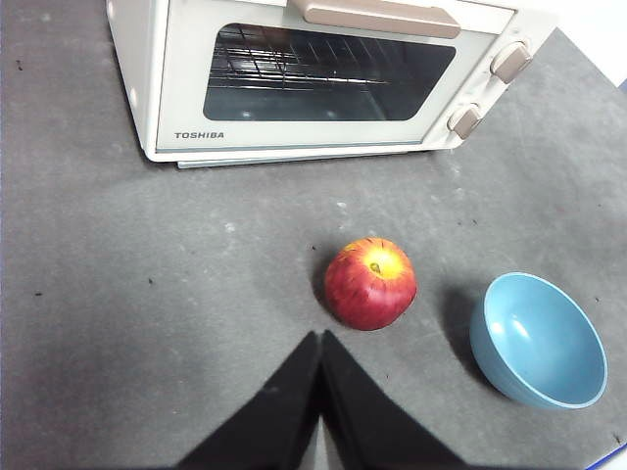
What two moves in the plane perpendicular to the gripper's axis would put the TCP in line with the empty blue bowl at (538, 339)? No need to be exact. Right by 8 inches, down by 7 inches
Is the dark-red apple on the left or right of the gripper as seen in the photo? Right
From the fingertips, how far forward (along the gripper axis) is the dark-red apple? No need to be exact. Approximately 8 inches
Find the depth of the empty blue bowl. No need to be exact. Approximately 17 inches
